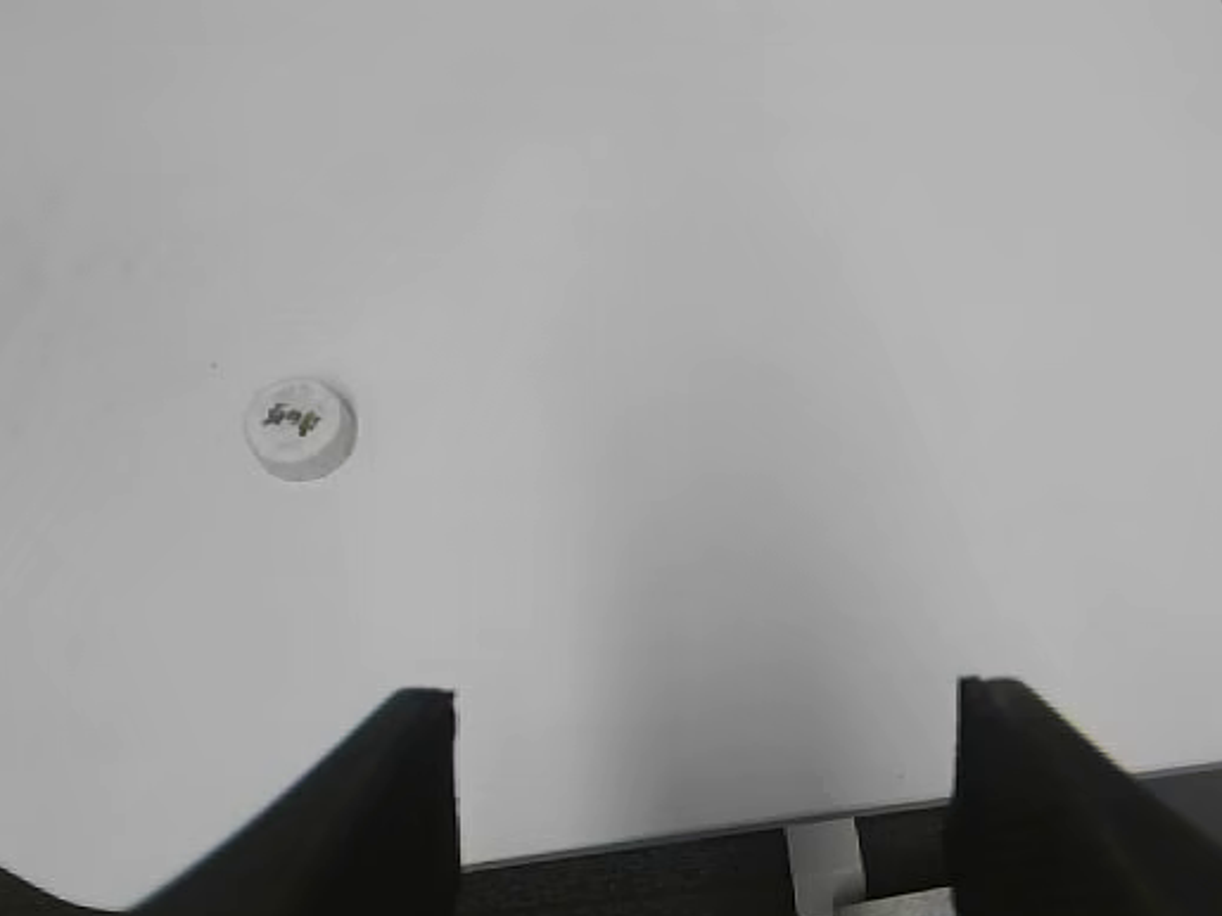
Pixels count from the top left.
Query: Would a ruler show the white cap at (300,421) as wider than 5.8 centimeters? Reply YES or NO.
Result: NO
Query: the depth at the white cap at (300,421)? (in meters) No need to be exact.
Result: 0.35
